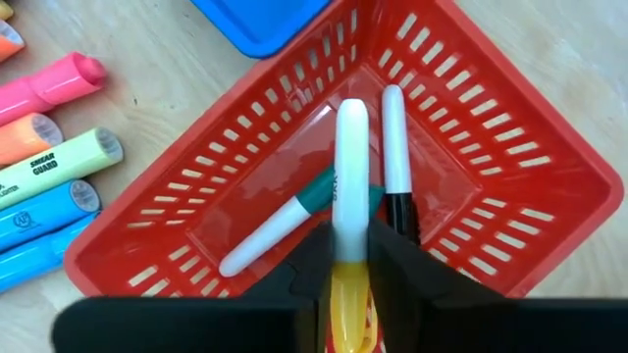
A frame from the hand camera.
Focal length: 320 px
Prompt: Can you measure the red bin @ x=510, y=186 to the spot at x=607, y=75 (centimetres)?
Response: 8.4 cm

Prompt: Distance from the spot at x=78, y=166 to the spot at x=35, y=133 (centimetres)?
Response: 2.5 cm

Prompt: Estimate depth: the red bin @ x=510, y=186. Use centimetres.
Response: 13.6 cm

Prompt: What's the camera depth reading for the spot at x=395, y=251 (centimetres)?
Response: 8.1 cm

Prompt: How far back from the lens is the spot at x=60, y=66 (centimetres)?
Response: 14.4 cm

Prompt: Not the pixel distance, the real one: how far is the spot at x=48, y=284 from the spot at x=60, y=66 (centimetres)?
Response: 10.9 cm

